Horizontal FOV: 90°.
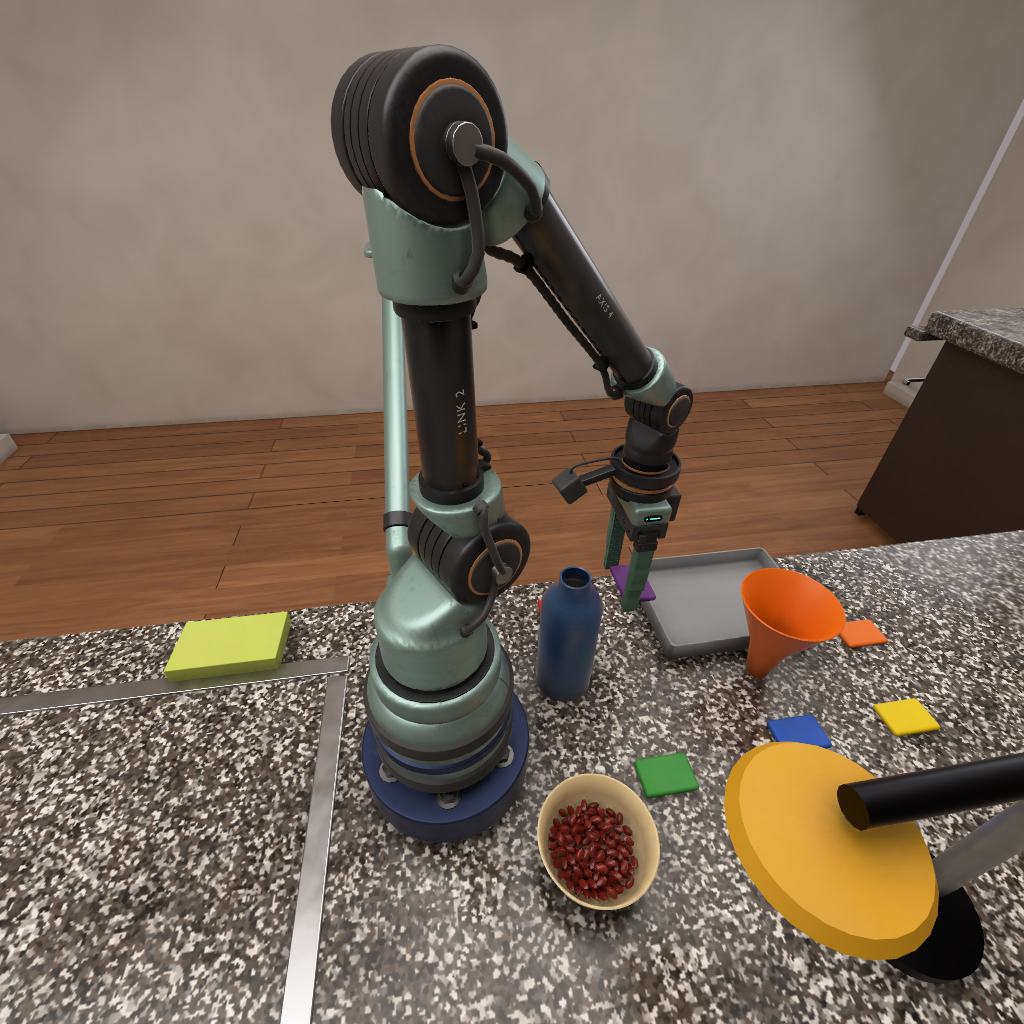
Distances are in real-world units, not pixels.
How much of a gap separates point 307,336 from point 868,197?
326.6 centimetres

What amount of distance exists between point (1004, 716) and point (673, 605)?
0.40m

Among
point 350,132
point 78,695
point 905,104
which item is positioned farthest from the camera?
point 905,104

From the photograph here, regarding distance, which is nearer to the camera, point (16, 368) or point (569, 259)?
point (569, 259)

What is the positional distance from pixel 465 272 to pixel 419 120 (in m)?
0.06

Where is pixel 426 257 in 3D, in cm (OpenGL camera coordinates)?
(-4.1, 12.1, -24.2)

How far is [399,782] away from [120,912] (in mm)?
259

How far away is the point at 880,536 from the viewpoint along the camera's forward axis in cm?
233.2

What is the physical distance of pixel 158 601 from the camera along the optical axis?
1.97 metres

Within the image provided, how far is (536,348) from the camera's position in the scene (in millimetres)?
3124

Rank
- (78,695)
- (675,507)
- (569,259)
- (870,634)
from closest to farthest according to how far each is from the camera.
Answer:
(569,259) < (675,507) < (78,695) < (870,634)

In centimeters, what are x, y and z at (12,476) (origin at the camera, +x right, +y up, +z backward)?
(-255.4, 18.1, -260.9)

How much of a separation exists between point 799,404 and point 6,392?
4708 mm

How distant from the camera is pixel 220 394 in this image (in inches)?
117.69

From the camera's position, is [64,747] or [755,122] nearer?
[64,747]

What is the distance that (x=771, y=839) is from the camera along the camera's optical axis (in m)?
0.28

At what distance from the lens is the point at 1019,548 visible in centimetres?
85.4

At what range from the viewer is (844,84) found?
2.54 m

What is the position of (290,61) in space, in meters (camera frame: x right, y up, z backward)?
(-0.942, 1.916, -2.171)

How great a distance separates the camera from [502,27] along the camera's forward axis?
7.256 ft

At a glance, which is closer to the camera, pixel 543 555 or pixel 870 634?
pixel 870 634

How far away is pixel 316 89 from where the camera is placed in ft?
7.34

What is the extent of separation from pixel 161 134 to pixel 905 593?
3.15 m
